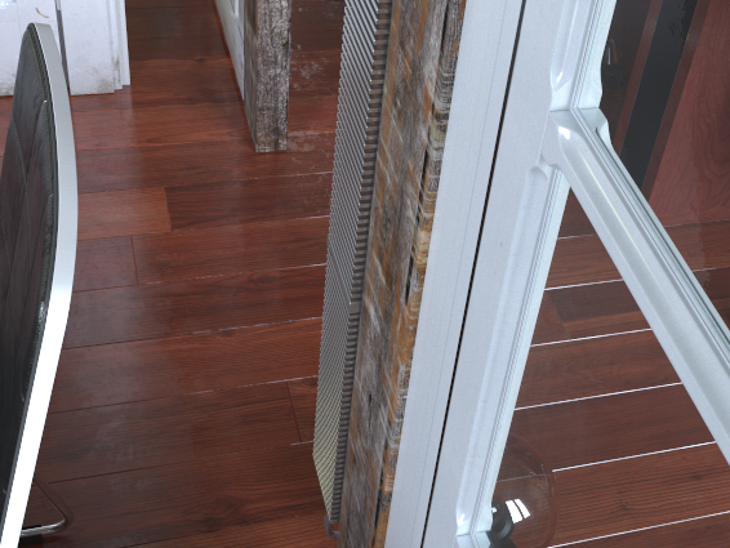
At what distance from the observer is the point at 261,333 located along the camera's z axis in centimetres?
215

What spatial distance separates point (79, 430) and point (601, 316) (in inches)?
56.8

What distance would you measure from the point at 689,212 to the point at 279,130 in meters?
2.00

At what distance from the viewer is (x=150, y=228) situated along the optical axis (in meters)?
2.34

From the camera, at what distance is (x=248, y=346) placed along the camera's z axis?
213cm

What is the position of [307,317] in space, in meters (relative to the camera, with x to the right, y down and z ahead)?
(-0.11, 0.08, 2.19)

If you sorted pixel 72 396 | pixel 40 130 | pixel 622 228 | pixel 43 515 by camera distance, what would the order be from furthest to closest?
pixel 72 396
pixel 43 515
pixel 40 130
pixel 622 228

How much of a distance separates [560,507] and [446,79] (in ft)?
1.07

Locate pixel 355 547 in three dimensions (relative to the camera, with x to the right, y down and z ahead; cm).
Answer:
(-1, 33, 142)

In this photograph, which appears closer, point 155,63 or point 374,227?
point 374,227

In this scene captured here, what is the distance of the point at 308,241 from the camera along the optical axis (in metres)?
2.35

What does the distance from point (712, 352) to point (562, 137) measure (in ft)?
0.60

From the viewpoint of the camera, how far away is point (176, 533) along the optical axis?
183cm

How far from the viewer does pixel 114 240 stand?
231 cm

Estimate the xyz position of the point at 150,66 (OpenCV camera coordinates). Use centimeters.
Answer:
(-51, -49, 276)

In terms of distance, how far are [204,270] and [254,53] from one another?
19.0 inches

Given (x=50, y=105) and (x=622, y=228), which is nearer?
(x=622, y=228)

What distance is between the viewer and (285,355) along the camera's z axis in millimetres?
2117

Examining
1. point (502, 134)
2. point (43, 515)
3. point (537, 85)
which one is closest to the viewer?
point (537, 85)

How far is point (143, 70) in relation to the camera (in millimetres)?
2744

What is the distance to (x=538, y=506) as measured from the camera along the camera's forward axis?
2.71 ft

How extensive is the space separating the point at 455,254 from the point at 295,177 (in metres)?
1.61

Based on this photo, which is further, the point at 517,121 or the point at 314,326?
the point at 314,326
